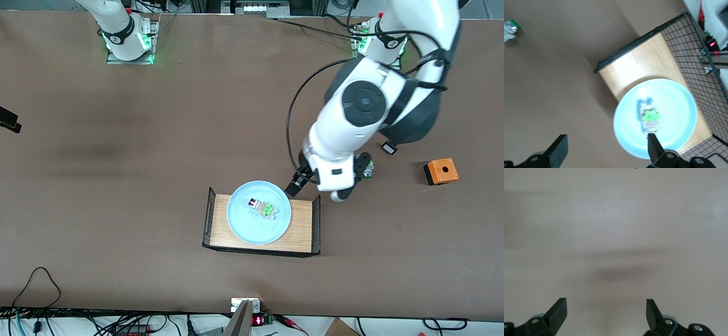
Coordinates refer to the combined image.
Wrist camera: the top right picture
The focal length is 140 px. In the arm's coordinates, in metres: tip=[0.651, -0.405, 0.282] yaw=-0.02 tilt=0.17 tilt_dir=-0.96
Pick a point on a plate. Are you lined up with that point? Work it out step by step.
Plate: pixel (672, 108)
Spot straight below the gripper: (605, 85)
Offset right in the picture ≈ 0.151 m
Offset up in the picture ≈ -0.025 m
Picture right, in the arm's axes = (cos(yaw), sin(yaw)) = (cos(-0.02), sin(-0.02)) = (1.000, -0.020)
Picture up, in the arm's axes = (-sin(yaw), cos(yaw)) = (0.020, 1.000)
Move = offset right * picture right + offset up * picture up = 0.151 * (1.000, -0.020) + (-0.025) * (0.020, 1.000) = (0.150, -0.028) m
New position = tip + move = (0.651, -0.405) + (0.150, -0.028) = (0.801, -0.433) m
Distance to move = sqrt(0.150^2 + (-0.028)^2) = 0.153 m
Lined up (within 0.02 m)? 0.153 >= 0.02, so no
